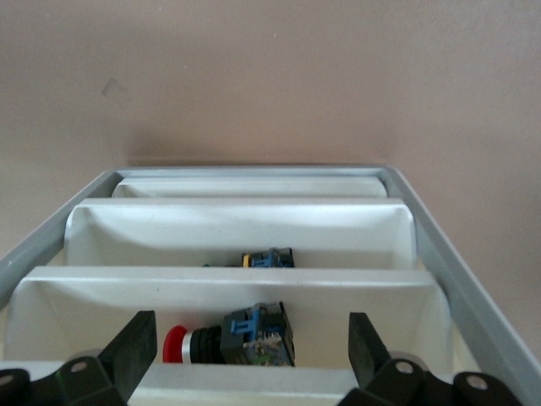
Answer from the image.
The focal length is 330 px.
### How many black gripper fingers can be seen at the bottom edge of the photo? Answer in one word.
Two

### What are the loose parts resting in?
They are resting in white plastic bins held in a grey frame.

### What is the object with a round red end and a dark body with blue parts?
It is a push-button switch of the kind fitted to control panels.

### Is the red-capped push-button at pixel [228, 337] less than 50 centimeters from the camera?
Yes.

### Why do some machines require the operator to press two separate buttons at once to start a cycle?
It keeps both of the operator's hands away from the moving parts.

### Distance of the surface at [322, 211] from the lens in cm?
It's 24.0 centimeters away.

